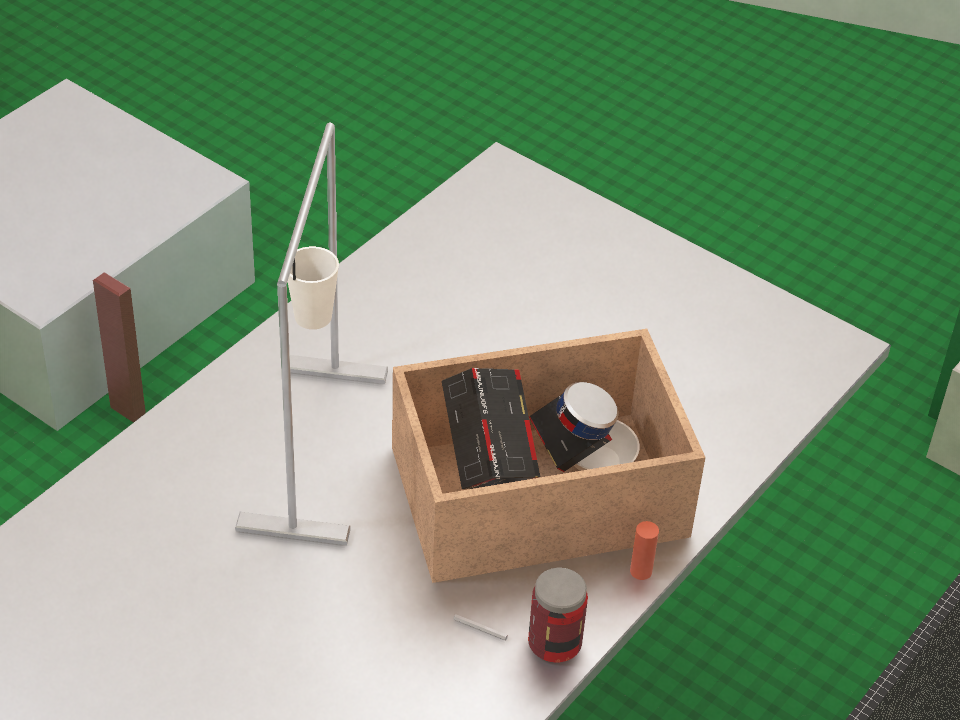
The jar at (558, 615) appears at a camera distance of eight feet.
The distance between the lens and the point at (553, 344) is nine feet.
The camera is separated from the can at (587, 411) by nine feet.
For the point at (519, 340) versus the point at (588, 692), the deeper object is the point at (588, 692).
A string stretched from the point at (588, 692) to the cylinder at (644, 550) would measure three feet.
